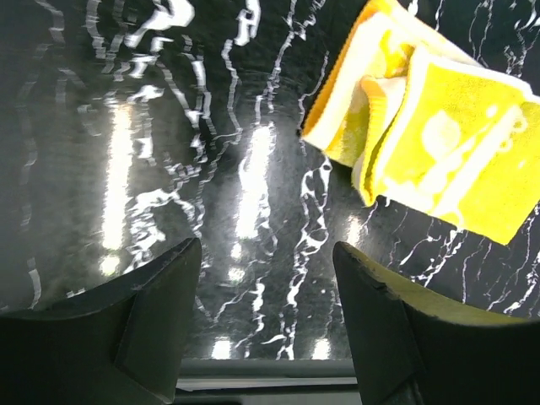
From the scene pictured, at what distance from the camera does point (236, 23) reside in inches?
9.11

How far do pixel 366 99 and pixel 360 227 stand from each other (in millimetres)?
115

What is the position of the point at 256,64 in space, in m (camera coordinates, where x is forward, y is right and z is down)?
(0.243, -0.011, -0.105)

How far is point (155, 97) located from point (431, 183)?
241mm

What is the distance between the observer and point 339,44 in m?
0.252

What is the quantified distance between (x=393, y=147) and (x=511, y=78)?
10.3 cm

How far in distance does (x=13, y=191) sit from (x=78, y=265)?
70 mm

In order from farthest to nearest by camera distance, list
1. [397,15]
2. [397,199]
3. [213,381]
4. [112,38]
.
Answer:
[213,381] > [397,199] > [397,15] > [112,38]

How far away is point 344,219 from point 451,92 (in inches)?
5.27

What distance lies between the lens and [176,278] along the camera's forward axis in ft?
0.364

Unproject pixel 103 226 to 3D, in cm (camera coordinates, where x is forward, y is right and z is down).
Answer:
(25.2, -13.0, 1.6)

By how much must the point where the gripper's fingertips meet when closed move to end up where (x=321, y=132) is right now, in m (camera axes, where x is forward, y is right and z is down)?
(0.101, 0.040, -0.075)

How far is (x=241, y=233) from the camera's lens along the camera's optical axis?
11.05 inches

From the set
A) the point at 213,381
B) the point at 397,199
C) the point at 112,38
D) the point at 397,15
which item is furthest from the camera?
the point at 213,381

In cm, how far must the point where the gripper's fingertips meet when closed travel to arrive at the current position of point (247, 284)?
15.8

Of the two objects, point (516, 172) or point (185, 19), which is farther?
point (516, 172)

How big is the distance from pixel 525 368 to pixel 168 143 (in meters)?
0.240

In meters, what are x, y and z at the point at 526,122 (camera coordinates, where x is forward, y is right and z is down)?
(0.289, 0.228, -0.074)

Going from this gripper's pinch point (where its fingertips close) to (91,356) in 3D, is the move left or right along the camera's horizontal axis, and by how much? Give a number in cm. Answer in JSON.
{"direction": "left", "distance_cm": 3.1}

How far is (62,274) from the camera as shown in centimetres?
25.6

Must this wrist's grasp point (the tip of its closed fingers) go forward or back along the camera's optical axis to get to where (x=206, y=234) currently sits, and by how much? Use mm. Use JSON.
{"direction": "forward", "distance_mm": 124}

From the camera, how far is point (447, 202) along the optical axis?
0.982ft

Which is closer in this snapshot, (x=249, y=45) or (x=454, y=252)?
(x=249, y=45)

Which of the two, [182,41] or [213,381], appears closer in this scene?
[182,41]

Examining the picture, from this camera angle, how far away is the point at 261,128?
10.15 inches

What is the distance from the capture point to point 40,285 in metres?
0.255

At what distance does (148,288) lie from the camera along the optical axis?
0.285 feet
